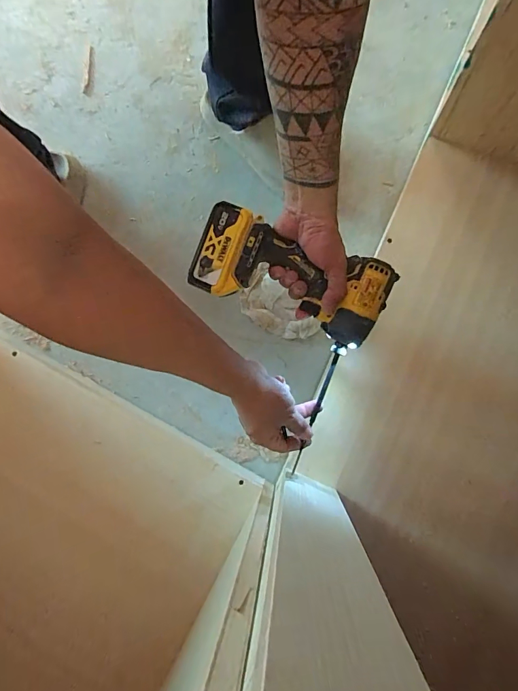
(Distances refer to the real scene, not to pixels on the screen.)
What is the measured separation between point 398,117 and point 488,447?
0.604 meters

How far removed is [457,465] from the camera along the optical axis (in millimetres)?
594

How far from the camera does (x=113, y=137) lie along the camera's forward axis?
0.775 metres

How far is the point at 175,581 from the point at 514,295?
2.198 ft

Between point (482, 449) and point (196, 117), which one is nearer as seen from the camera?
point (482, 449)

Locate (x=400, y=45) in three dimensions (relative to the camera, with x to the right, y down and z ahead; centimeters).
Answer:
(26.7, -56.5, 75.0)

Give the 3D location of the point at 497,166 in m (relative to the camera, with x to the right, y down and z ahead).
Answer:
(0.383, -0.287, 0.641)

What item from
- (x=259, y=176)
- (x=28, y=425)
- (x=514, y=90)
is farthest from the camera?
(x=259, y=176)

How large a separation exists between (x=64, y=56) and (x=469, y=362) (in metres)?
0.965

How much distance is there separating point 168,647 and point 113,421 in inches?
13.35

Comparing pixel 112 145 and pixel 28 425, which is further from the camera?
pixel 112 145

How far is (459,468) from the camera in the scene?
592 millimetres

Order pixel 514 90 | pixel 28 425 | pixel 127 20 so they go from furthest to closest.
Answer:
1. pixel 127 20
2. pixel 28 425
3. pixel 514 90

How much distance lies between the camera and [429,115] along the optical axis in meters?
0.729

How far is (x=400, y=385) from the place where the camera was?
0.607 meters

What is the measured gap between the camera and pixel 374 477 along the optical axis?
0.590m

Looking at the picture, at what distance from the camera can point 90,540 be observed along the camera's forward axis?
0.625 meters

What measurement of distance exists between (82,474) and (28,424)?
0.118m

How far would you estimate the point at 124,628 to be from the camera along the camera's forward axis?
592mm

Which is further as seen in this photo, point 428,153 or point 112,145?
point 112,145

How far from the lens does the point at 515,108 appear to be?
557mm

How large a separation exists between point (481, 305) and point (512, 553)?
1.213 ft

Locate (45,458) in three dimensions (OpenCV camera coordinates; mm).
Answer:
(-344, 182, 643)
